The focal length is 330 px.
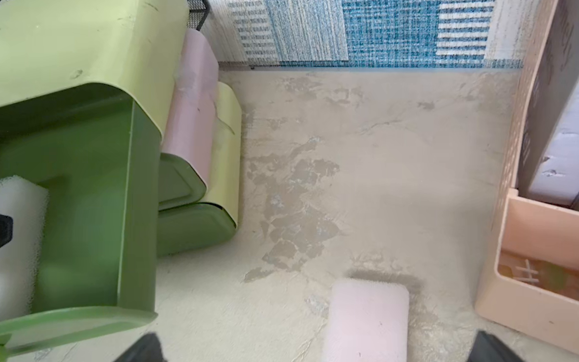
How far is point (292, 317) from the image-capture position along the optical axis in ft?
1.10

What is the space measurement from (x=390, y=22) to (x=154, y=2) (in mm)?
333

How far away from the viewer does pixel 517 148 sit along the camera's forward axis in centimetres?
26.4

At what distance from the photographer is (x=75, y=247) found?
272 mm

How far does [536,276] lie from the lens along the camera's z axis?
275 millimetres

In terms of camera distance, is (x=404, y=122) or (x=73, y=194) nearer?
(x=73, y=194)

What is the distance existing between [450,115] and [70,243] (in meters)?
0.43

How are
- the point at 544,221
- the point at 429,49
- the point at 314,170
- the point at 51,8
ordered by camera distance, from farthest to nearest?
the point at 429,49 → the point at 314,170 → the point at 51,8 → the point at 544,221

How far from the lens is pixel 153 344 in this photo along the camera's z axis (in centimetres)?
9.7

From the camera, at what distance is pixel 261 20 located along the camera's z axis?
22.12 inches

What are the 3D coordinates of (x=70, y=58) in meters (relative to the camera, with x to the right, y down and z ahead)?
(-0.164, -0.087, 0.264)

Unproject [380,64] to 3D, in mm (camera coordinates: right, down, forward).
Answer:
(155, -184, 540)

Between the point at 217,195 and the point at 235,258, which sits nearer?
the point at 217,195

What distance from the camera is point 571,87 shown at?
220 millimetres

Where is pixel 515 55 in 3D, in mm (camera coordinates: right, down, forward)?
(330, -170, 450)

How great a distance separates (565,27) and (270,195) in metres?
0.34

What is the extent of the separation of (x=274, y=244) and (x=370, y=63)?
0.34 meters

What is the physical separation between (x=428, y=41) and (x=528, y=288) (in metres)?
0.39

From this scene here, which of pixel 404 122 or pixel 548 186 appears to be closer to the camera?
pixel 548 186

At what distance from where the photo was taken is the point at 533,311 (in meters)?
0.23

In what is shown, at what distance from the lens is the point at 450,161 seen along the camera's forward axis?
0.38 m

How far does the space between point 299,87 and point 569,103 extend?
0.37m

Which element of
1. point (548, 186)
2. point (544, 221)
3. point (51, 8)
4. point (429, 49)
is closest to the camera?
point (544, 221)
